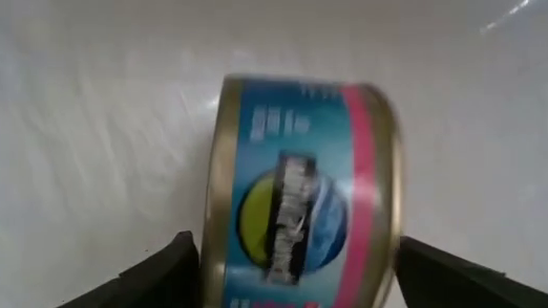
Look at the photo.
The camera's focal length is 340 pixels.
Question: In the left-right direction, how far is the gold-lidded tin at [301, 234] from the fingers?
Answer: Left: 0.3 cm

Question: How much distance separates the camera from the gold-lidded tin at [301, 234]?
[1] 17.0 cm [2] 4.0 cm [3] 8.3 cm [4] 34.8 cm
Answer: 3

